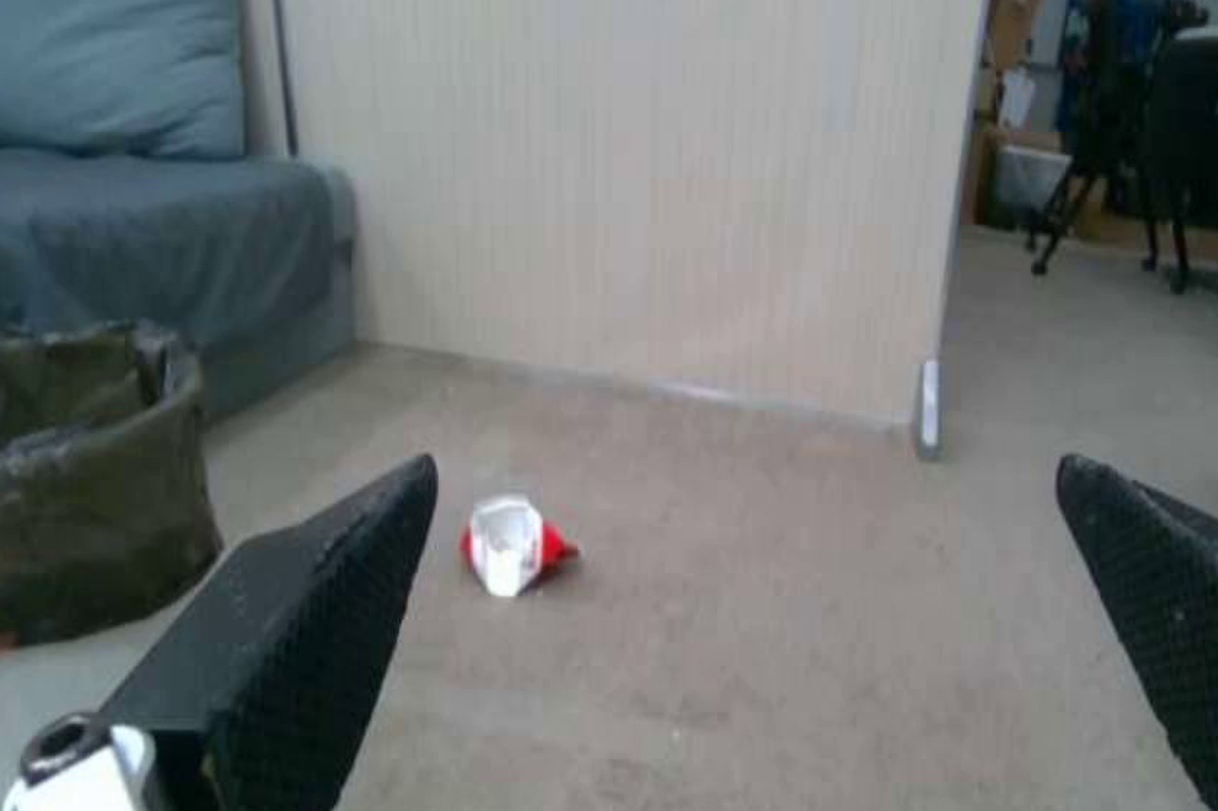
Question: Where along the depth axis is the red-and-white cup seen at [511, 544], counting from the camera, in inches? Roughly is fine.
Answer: 33 inches

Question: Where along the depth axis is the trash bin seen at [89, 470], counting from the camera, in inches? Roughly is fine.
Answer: 19 inches

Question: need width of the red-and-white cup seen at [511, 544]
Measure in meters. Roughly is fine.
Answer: 0.10 meters

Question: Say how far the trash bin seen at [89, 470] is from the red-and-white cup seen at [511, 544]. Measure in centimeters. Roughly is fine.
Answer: 43 centimeters

